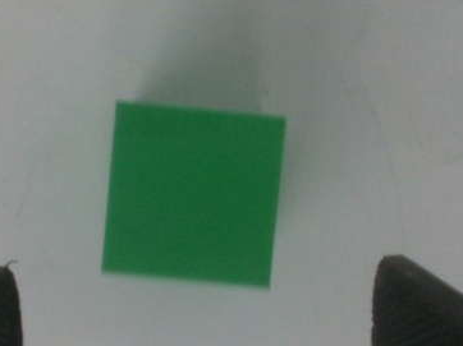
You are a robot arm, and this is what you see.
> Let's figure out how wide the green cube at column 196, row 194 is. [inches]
Looks like 2.0 inches.
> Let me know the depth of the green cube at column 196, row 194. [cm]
That's 17.1 centimetres.
